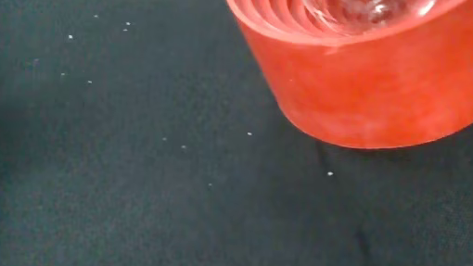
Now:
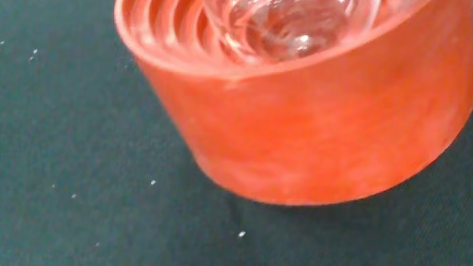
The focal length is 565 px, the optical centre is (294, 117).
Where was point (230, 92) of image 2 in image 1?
[329, 56]
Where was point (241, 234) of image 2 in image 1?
[330, 173]
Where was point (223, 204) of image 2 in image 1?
[311, 150]
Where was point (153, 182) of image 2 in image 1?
[249, 133]
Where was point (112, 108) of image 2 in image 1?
[205, 72]
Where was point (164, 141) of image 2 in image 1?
[254, 99]
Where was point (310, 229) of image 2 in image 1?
[388, 168]
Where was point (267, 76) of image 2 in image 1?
[361, 43]
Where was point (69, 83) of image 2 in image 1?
[163, 51]
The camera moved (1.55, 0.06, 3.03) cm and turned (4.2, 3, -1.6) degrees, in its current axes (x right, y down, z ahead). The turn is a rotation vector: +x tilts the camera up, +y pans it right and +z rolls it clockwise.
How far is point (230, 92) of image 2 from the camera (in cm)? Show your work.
Match in image 1: (329, 56)
Lens distortion: small
Corrected for the turn = (329, 56) rotated by (-4.2, -3, 1.6) degrees = (300, 98)
Shift in x = 300 − 230 = 70 px
Pixels from centre = 300 − 294 = 6 px
Depth = (focal length × move right − pixels from centre × move ahead) ÷ shift = (565 × 1.55 − 6 × 3.03) ÷ 70 = (875.75 − 18.18) ÷ 70 = 857.57 ÷ 70 = 12.3 cm
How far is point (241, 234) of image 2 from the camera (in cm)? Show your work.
Match in image 1: (330, 173)
Lens distortion: small
Corrected for the turn = (330, 173) rotated by (-4.2, -3, 1.6) degrees = (298, 216)
Shift in x = 298 − 241 = 57 px
Pixels from centre = 298 − 294 = 4 px
Depth = (focal length × move right − pixels from centre × move ahead) ÷ shift = (565 × 1.55 − 4 × 3.03) ÷ 57 = (875.75 − 12.12) ÷ 57 = 863.63 ÷ 57 = 15.2 cm
